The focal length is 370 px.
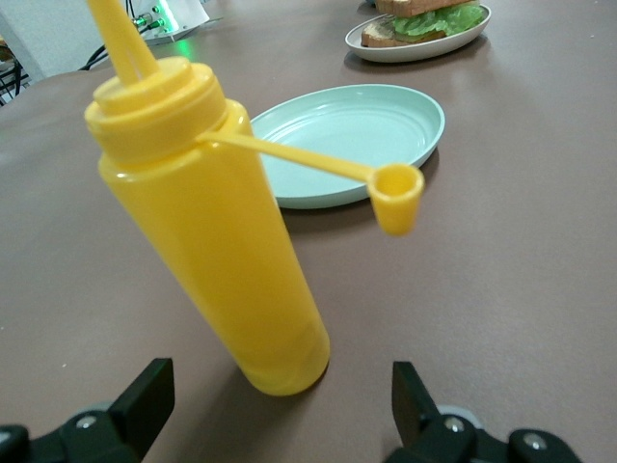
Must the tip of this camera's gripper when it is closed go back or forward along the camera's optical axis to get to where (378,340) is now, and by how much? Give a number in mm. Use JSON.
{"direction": "forward", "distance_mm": 34}

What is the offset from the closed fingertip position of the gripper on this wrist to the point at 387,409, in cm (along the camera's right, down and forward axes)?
(4.6, 2.1, 0.7)

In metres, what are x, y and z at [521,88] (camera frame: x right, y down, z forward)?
(0.210, -0.145, 0.370)

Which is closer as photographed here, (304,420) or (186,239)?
(186,239)

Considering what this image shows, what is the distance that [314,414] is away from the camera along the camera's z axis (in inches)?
6.96

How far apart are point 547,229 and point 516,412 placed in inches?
4.76

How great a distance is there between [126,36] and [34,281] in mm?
297

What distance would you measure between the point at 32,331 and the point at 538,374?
31.6cm

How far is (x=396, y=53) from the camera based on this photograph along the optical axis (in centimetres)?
46.8

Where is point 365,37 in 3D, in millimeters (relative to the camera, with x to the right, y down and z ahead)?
(82, -292, 553)

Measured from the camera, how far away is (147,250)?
1.002 ft

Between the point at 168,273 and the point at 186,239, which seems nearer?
the point at 186,239

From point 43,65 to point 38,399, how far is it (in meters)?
1.146

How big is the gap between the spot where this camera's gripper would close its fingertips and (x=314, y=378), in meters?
0.027

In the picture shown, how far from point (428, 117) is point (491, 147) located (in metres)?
0.060

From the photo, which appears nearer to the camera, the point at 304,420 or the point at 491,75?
the point at 304,420

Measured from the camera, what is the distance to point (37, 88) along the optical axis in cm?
86.5

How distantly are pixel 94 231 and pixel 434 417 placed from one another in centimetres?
34.0

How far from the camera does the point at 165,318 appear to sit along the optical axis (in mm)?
244

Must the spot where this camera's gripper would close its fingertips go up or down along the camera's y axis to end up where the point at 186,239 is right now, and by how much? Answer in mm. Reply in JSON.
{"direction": "up", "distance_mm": 58}

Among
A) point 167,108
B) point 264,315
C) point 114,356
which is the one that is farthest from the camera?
point 114,356

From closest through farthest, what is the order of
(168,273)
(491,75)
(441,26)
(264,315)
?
(264,315) → (168,273) → (491,75) → (441,26)

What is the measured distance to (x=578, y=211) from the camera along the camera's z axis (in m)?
0.233

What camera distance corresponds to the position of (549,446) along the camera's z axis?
9.2 centimetres

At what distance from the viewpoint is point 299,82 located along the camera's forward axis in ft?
1.719

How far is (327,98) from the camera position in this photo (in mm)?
404

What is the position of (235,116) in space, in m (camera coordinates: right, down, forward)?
(-0.021, -0.033, 0.106)
